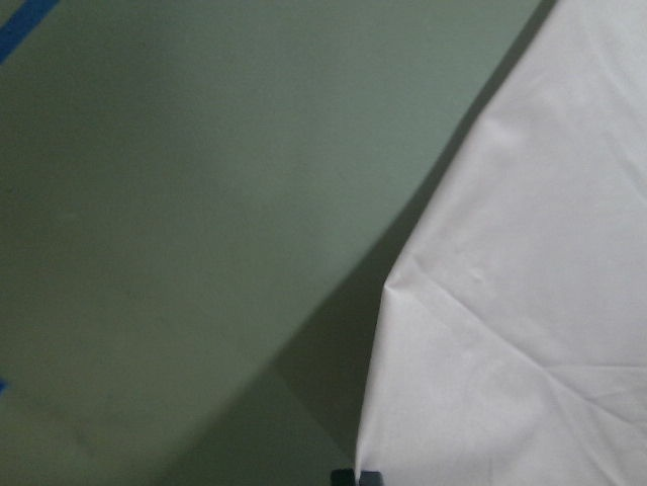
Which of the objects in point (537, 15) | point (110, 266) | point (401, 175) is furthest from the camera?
point (537, 15)

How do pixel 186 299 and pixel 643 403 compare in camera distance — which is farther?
pixel 643 403

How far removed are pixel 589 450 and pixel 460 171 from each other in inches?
6.83

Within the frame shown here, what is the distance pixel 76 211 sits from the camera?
0.217m

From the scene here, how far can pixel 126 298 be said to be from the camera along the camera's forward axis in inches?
8.68

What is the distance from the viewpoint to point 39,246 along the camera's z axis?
21.4 cm

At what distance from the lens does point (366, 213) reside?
24.7 centimetres

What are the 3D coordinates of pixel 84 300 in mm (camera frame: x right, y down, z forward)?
(-111, 25, 217)

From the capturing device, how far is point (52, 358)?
0.213 metres

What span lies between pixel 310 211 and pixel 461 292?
92mm

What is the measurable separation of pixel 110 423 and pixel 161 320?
5.2cm

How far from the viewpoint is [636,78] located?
0.932ft

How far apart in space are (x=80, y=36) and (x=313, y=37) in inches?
4.42

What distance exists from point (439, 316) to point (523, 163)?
0.100 metres

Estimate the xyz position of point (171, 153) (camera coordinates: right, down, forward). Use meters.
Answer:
(-0.074, -0.045, 0.227)

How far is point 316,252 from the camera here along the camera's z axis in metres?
0.240

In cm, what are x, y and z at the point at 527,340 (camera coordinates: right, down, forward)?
(11.3, 5.3, 26.1)

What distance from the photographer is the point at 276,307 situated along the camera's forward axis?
0.235m

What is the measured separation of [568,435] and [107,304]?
0.833ft

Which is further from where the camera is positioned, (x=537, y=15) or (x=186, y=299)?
(x=537, y=15)

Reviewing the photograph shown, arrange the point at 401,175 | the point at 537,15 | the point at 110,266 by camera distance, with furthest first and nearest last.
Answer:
the point at 537,15 > the point at 401,175 > the point at 110,266

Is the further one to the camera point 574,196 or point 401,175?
point 574,196

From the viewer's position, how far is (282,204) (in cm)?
23.8
